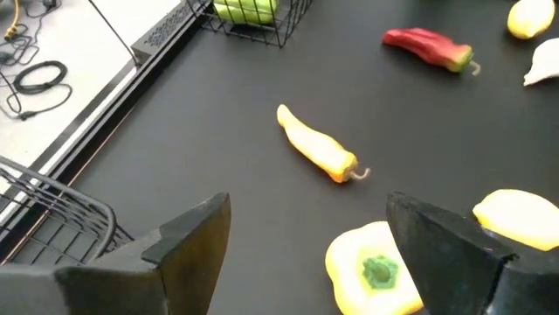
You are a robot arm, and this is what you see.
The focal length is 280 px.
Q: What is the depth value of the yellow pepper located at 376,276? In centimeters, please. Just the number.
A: 20.8
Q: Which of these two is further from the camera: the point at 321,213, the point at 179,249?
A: point at 321,213
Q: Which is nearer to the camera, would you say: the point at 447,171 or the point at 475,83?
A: point at 447,171
